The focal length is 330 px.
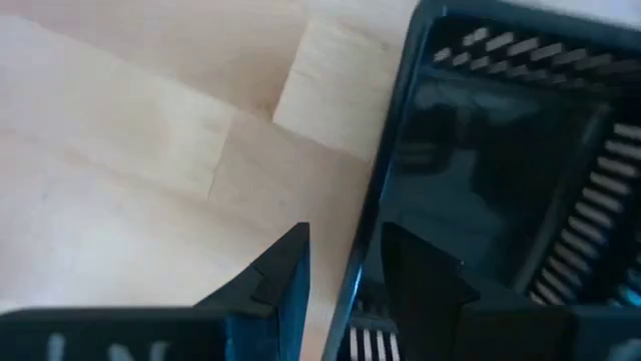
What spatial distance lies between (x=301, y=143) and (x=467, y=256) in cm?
9.6

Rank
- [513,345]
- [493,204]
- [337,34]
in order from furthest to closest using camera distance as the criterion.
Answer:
[493,204]
[337,34]
[513,345]

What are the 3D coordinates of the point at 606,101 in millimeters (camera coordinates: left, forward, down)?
(-119, 132, -32)

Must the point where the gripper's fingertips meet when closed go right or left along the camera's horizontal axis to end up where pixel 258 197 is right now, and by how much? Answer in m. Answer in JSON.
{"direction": "left", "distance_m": 0.039}

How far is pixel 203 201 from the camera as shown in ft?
0.50

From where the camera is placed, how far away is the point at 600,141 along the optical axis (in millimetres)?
138

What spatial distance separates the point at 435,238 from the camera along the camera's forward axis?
15.3 centimetres

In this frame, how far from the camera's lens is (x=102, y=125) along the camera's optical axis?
0.14 m

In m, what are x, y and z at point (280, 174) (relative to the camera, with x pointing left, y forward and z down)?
(0.018, 0.147, -0.002)

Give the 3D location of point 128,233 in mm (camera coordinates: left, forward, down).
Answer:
(95, 159, 27)

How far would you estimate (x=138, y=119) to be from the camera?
5.53 inches

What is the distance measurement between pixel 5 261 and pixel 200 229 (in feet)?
0.35

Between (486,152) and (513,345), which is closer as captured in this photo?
(513,345)

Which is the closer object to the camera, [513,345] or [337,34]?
[513,345]

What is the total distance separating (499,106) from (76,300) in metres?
0.23

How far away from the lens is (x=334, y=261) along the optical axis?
0.16 m

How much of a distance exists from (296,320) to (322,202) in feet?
0.26

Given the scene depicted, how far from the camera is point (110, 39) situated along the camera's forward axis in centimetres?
13.0

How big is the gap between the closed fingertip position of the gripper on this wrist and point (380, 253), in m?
0.05

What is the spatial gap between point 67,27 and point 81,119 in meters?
0.04

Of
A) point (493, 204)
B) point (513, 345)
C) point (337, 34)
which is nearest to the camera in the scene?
point (513, 345)

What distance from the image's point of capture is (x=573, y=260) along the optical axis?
0.14m

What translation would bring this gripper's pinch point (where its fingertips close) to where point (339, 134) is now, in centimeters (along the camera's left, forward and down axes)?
(0.2, 3.1, -3.7)

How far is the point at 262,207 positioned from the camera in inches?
5.99

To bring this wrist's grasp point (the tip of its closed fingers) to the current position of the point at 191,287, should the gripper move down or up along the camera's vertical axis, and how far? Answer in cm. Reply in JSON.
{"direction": "down", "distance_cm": 3.9}

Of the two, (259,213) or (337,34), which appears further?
(259,213)
